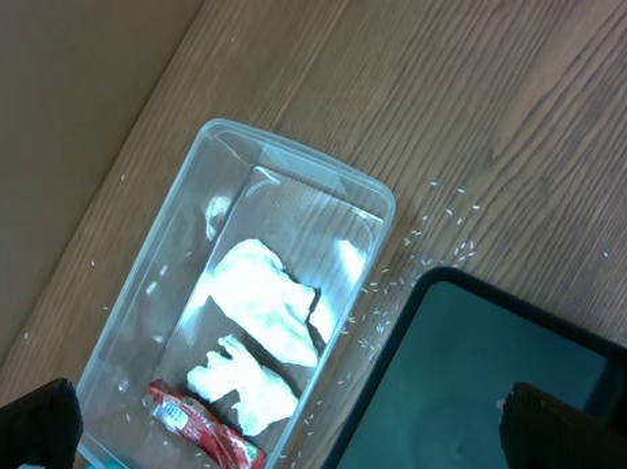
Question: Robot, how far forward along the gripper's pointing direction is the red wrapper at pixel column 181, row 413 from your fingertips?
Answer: 25.6 centimeters.

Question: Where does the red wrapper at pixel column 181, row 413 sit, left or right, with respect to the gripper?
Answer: Left.

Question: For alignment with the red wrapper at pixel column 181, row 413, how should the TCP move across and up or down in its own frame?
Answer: Left by 10.8 centimeters / down by 26.7 centimeters.

